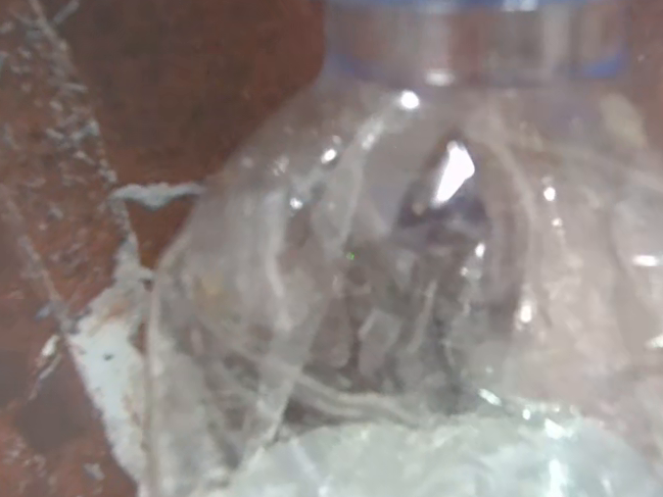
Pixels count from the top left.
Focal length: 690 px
distance the surface at (x=113, y=327) to the surface at (x=9, y=237)	1.9 cm
estimated depth of the surface at (x=150, y=37)	9.7 cm
distance from camera to the surface at (x=9, y=237)	10.5 cm
the surface at (x=113, y=327) depth from viewpoint	11.0 cm
the surface at (x=42, y=374) distance from the surface at (x=150, y=37)	5.1 cm
the surface at (x=44, y=464) camera distance	11.7 cm
